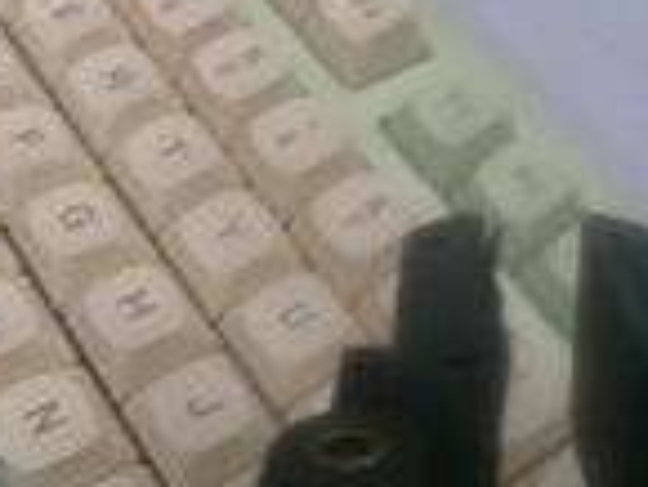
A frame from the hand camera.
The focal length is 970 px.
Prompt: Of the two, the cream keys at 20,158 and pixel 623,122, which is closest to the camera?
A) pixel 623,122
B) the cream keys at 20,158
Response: B

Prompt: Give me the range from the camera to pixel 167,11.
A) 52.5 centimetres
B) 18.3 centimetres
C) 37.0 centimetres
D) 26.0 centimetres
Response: B

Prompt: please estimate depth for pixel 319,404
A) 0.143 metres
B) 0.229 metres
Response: A

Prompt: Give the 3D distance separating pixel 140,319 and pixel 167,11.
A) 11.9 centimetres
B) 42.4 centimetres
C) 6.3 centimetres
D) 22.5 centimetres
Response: C

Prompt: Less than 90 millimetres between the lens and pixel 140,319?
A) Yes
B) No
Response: B

